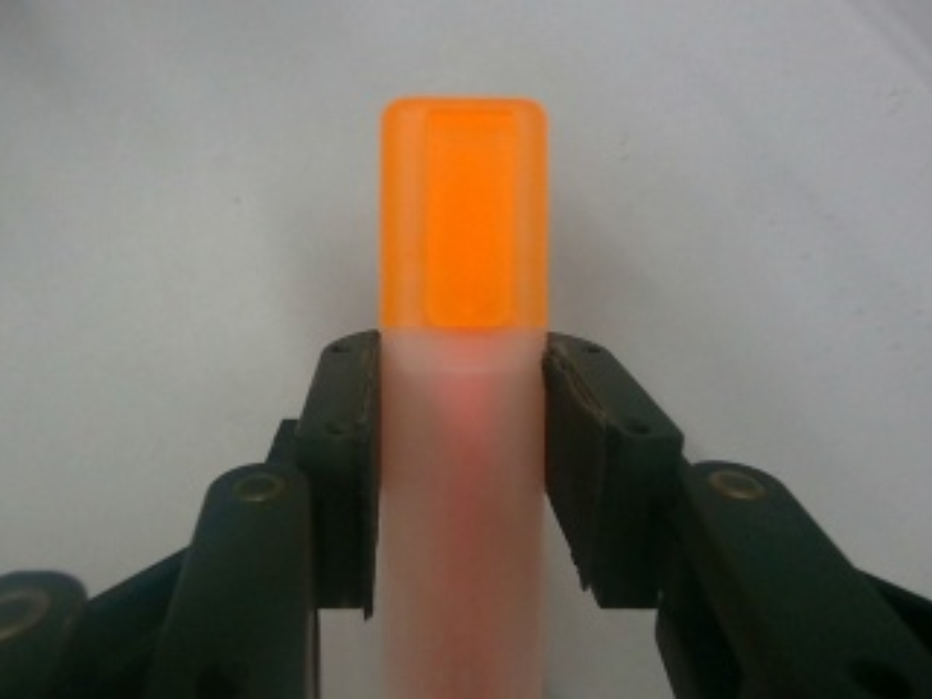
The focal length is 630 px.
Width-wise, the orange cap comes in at 2.2 centimeters.
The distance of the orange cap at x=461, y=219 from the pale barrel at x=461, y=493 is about 3.7 centimeters.
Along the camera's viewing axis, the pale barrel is 8.6 centimeters out.
